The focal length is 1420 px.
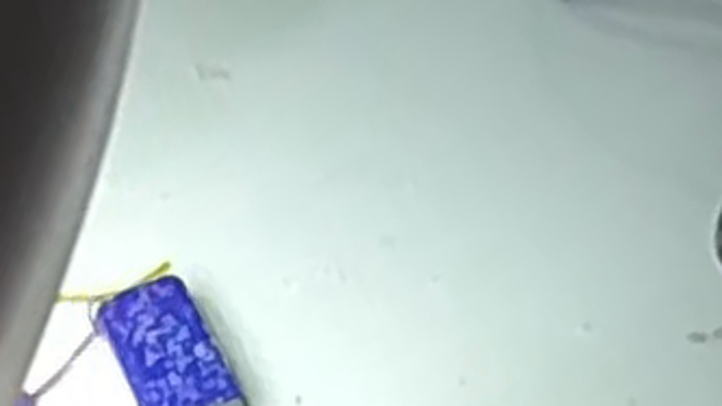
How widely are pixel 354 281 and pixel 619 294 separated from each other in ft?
0.21

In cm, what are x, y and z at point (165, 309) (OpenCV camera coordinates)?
(-4.6, 2.5, 33.4)

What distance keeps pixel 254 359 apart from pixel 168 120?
88 millimetres

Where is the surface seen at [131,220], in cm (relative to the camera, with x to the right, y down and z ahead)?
(-6.1, 0.5, 37.1)

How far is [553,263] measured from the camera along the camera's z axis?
0.36m

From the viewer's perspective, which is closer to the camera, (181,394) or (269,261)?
(181,394)

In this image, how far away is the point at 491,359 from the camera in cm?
34.1

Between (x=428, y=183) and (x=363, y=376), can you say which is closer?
(x=363, y=376)

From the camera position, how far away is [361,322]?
34.8 cm

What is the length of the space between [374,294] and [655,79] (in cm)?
10.1

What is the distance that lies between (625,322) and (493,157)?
6.3 cm

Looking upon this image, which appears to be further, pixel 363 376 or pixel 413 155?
pixel 413 155

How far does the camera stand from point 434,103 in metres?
0.40

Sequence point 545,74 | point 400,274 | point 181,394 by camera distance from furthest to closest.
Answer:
1. point 545,74
2. point 400,274
3. point 181,394

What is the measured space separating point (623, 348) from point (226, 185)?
113 millimetres

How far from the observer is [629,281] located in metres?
0.35

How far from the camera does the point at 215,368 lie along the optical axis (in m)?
0.32

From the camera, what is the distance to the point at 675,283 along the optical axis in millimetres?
352

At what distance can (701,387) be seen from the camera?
0.33m

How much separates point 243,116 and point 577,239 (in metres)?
0.10

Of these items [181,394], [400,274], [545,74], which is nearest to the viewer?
[181,394]

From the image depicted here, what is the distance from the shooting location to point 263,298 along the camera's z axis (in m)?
0.35

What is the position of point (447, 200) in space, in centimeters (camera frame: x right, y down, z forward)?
(2.3, -0.1, 37.5)
